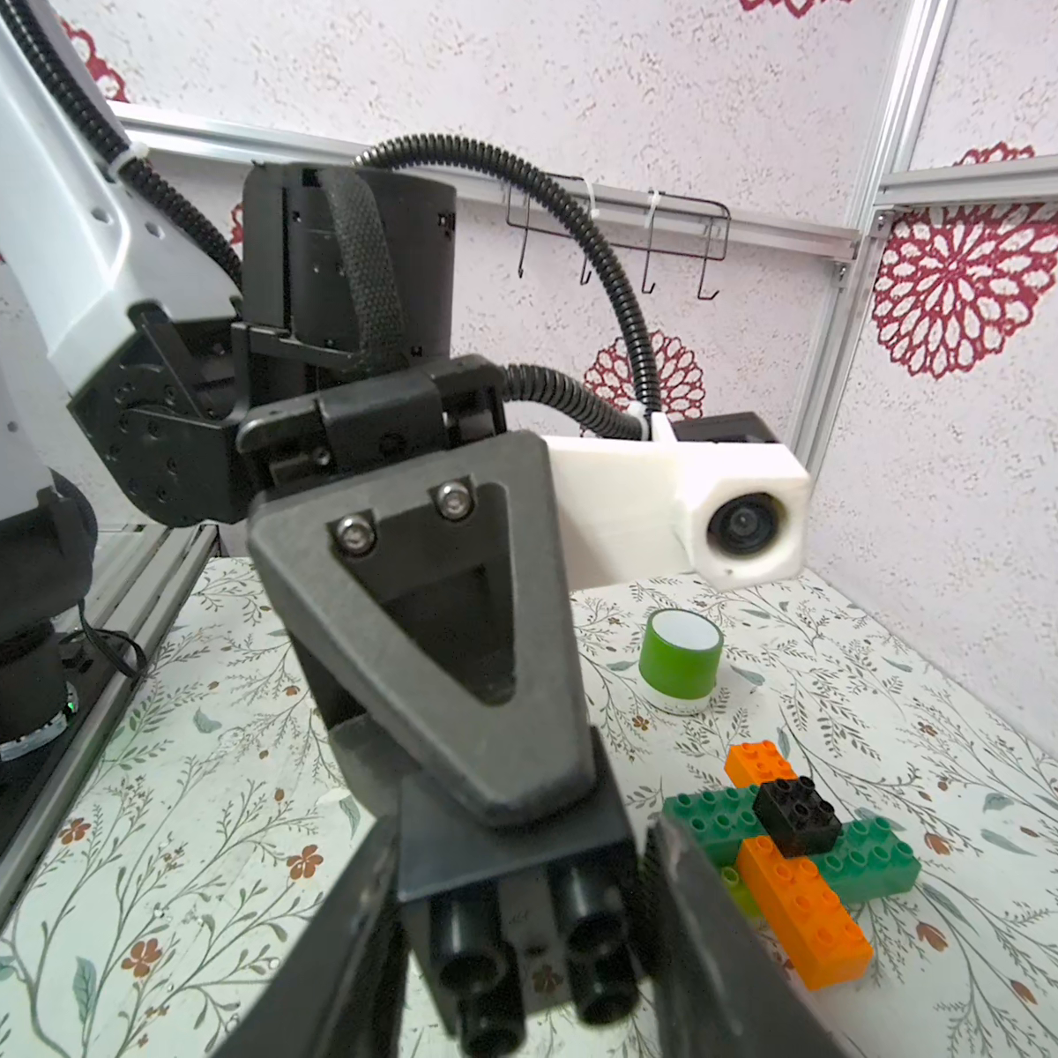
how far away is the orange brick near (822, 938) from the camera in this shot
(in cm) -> 28.5 centimetres
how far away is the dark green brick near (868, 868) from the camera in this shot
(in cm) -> 32.4 centimetres
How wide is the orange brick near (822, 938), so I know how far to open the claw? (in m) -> 0.035 metres
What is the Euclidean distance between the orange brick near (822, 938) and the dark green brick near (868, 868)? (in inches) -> 2.4 inches
